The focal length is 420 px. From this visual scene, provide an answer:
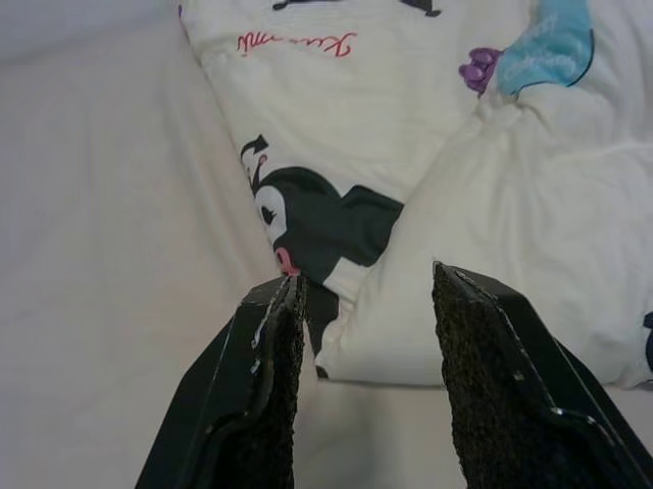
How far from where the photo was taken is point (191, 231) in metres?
0.427

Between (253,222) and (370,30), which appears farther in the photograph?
(370,30)

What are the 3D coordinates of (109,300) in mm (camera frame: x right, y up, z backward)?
(-208, -52, -396)

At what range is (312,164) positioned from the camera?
38.1 cm

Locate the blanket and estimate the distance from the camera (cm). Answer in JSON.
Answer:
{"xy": [490, 234], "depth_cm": 27.3}

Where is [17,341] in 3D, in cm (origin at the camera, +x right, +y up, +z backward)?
(-28.7, -8.9, -38.5)

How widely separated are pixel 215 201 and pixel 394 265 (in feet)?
0.774

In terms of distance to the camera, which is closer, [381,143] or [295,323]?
[295,323]

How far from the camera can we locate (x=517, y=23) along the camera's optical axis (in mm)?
456

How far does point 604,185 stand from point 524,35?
15.7 cm

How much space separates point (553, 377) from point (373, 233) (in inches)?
10.75

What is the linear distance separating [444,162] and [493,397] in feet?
0.933

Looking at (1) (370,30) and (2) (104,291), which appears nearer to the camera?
(2) (104,291)

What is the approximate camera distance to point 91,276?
414 mm

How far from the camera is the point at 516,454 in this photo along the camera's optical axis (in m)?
0.065

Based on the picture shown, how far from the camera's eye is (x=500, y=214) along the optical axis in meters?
0.277

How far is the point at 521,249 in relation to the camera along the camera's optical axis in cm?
26.4

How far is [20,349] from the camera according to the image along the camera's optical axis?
38.0 cm
